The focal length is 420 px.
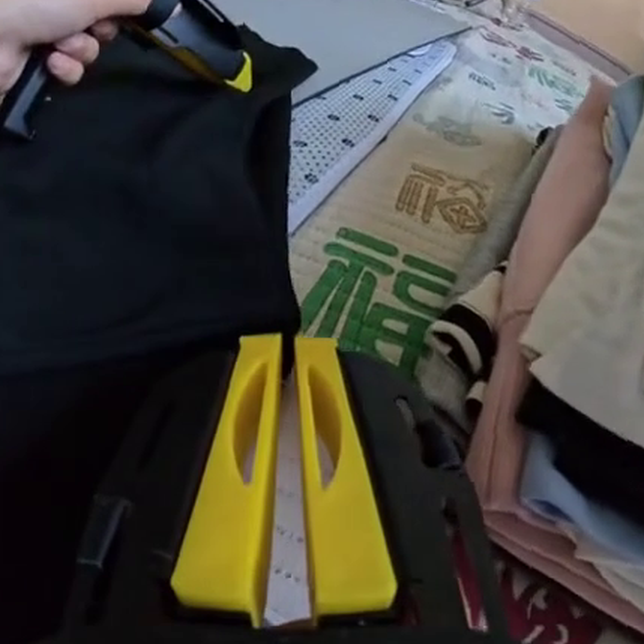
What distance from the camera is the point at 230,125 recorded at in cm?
24.7

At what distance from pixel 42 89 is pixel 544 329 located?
0.921ft

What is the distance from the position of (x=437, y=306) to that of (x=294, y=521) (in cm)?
13.8

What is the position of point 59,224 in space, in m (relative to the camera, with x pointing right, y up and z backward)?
(-0.123, 0.048, -0.174)

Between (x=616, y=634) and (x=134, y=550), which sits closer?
(x=134, y=550)

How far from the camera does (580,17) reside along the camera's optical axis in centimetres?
120.7

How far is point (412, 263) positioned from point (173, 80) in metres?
0.213

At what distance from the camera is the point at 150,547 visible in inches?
2.38

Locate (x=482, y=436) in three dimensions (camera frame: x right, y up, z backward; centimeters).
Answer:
(5.4, -3.7, -13.3)

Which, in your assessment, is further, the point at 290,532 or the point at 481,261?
the point at 481,261

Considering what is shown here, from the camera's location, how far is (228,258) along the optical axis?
19.0 centimetres

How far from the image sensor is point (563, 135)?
0.279 m

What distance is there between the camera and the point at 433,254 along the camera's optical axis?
256 millimetres

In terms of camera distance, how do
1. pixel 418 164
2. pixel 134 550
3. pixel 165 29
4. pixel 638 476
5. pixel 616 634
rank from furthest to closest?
pixel 418 164
pixel 165 29
pixel 616 634
pixel 638 476
pixel 134 550

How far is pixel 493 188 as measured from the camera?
319 millimetres

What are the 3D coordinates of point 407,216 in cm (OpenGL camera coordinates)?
(5.6, 6.9, -27.3)

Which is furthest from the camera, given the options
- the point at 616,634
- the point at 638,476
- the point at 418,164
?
the point at 418,164

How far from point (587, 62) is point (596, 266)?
152.7cm

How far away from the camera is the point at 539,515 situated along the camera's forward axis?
0.395 ft

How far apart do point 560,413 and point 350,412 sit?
0.070 meters

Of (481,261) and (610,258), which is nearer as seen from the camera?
(610,258)

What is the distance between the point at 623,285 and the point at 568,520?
79 millimetres

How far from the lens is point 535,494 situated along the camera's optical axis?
109mm
